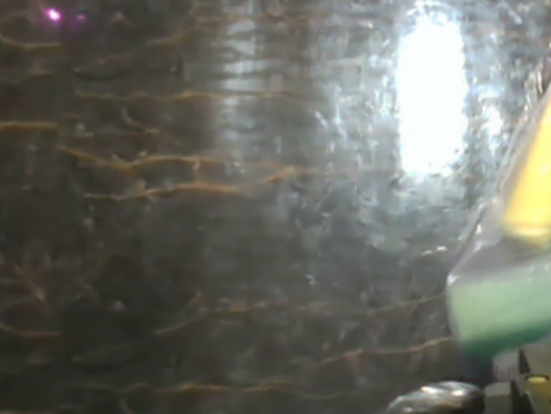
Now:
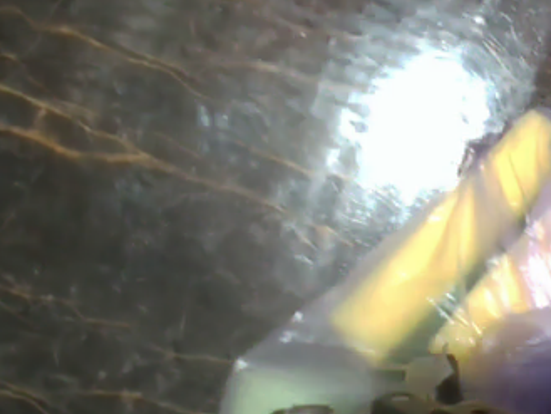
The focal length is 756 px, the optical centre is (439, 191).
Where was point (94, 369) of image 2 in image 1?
[318, 344]
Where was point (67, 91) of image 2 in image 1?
[209, 141]
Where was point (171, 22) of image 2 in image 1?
[265, 56]
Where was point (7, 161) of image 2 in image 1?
[186, 213]
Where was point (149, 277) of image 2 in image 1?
[331, 259]
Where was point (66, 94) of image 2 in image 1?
[209, 144]
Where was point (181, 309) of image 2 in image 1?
[365, 273]
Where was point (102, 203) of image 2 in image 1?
[272, 217]
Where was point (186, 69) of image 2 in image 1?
[292, 88]
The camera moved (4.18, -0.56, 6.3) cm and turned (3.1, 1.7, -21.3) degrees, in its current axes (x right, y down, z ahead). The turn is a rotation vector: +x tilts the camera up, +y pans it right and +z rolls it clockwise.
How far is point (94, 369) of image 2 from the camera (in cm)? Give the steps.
In image 1: (318, 344)
Lens distortion: small
Corrected for the turn = (318, 344) rotated by (-3.1, -1.7, 21.3) degrees = (238, 327)
Shift in x = 238 - 94 = 144 px
Pixels from centre = 238 - 439 = -201 px
Depth = (focal length × move right - pixels from centre × move ahead) / shift = (756 × 4.18 - (-201) × 6.3) / 144 = (3160.08 - (-1266.3)) / 144 = 4426.38 / 144 = 30.7 cm
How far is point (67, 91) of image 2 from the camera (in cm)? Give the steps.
In image 1: (209, 141)
Lens distortion: small
Corrected for the turn = (209, 141) rotated by (-3.1, -1.7, 21.3) degrees = (213, 96)
Shift in x = 213 - 67 = 146 px
Pixels from centre = 213 - 439 = -226 px
Depth = (focal length × move right - pixels from centre × move ahead) / shift = (756 × 4.18 - (-226) × 6.3) / 146 = (3160.08 - (-1423.8)) / 146 = 4583.88 / 146 = 31.4 cm
